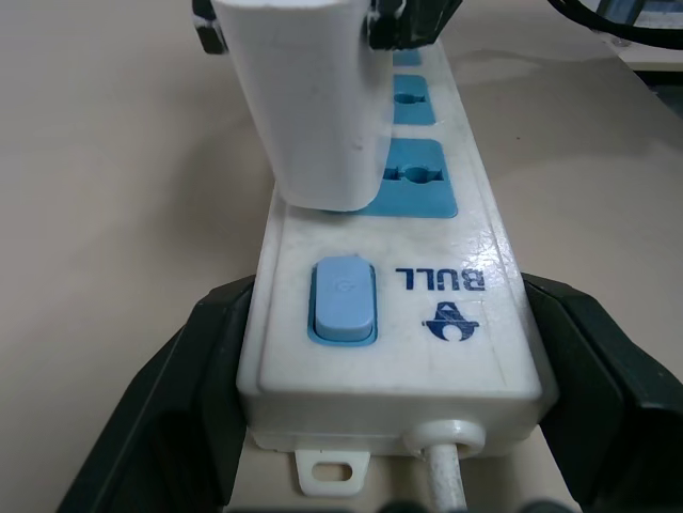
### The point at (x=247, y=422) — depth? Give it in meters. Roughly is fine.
0.08 meters.

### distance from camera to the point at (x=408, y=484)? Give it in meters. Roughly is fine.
0.09 meters.

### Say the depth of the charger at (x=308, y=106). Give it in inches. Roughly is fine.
3 inches.

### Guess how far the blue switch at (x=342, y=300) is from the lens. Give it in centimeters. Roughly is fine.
8 centimeters.

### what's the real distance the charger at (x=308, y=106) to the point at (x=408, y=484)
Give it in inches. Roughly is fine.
3 inches.

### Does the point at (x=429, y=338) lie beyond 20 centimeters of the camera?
No.

